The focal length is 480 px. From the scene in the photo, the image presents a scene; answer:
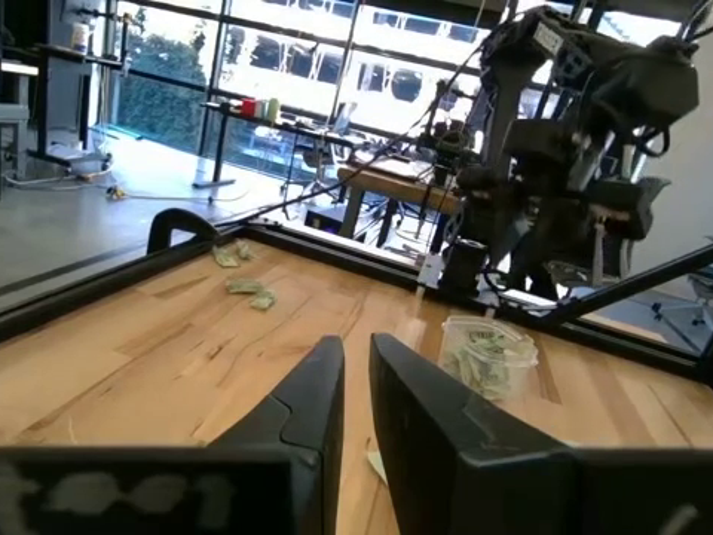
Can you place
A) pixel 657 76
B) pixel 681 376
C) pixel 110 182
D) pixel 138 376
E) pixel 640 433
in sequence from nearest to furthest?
pixel 138 376
pixel 657 76
pixel 640 433
pixel 681 376
pixel 110 182

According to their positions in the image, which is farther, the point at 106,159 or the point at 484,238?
the point at 106,159

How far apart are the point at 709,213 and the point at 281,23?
348.1cm

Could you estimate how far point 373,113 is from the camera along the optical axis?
3893 millimetres

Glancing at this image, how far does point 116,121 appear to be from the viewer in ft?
13.815

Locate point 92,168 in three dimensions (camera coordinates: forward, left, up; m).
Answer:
(3.995, 2.294, 0.860)

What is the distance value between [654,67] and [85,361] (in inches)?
21.56

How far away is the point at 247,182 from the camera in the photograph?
13.788 feet

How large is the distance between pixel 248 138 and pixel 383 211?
218.3 cm

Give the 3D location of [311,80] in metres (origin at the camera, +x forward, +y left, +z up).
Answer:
(3.871, 0.374, 1.503)

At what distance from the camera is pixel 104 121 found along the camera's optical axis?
421.2 cm

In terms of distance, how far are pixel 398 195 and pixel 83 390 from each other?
1625 millimetres

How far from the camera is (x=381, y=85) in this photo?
3.848m

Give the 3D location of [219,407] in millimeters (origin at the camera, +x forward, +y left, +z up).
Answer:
(377, 111, -113)

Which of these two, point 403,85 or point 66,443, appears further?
point 403,85

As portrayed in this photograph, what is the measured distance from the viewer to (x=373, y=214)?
2.335 m

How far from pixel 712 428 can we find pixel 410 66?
368.1 centimetres

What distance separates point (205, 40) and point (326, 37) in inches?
40.35

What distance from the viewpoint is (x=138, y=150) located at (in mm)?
4423

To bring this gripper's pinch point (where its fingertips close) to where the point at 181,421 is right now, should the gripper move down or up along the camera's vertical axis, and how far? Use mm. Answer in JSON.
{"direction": "down", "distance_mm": 95}

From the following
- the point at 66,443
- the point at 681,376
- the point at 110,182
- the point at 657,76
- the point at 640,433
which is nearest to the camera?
the point at 66,443

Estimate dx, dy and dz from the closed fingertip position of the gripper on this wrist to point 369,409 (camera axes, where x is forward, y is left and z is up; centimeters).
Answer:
(32.2, -0.9, -10.7)

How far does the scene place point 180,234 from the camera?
71.5 centimetres

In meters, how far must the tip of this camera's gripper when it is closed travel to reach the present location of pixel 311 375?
0.029

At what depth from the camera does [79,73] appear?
12.210ft

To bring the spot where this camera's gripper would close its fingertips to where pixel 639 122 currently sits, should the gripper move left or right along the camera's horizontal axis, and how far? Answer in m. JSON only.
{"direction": "right", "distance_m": 0.254}

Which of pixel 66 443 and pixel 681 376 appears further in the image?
pixel 681 376
